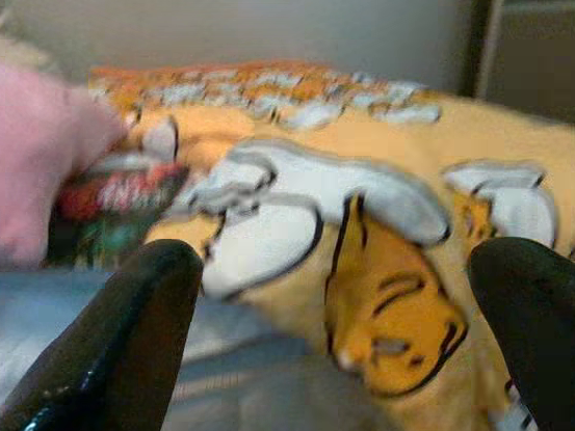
(1) How far does the packet @ <106, 211> lie from the point of view of this shot in centimeters?
Solution: It's 42.5 centimeters away.
(2) quick q: the blanket @ <388, 285> under 16 centimeters from the cam?
Solution: no
(3) Work out how far pixel <504, 153> is from the camera's viewpoint. Report lengths in centimeters.
Solution: Roughly 53.0 centimeters from the viewpoint.
(4) What's the camera depth reading for pixel <200, 353> in centimeters?
Solution: Somewhere near 37.5 centimeters.
(5) Let me know the depth of pixel <257, 426>. Report lengths in centimeters.
Solution: It's about 41.2 centimeters away.
